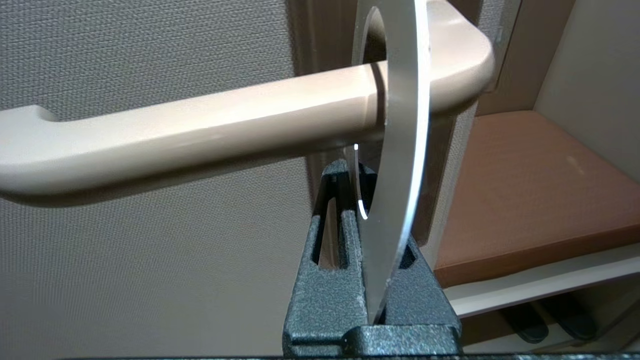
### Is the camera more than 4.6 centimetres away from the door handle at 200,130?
yes

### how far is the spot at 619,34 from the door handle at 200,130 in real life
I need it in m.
0.921

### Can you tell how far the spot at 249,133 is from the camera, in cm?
8.0

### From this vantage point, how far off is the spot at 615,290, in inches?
31.3

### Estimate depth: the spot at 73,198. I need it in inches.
3.1

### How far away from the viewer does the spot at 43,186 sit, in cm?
7.6

